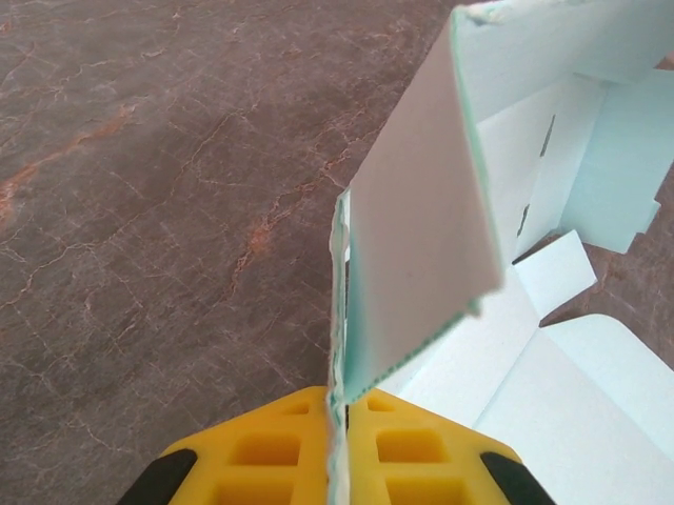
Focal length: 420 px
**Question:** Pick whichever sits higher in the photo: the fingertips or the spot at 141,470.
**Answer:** the fingertips

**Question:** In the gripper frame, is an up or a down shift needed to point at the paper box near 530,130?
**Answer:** up

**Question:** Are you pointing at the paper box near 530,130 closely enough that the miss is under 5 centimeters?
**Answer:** no

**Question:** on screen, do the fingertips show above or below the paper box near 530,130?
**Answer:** below

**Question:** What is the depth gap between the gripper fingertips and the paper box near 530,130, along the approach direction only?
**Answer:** approx. 0.110 meters

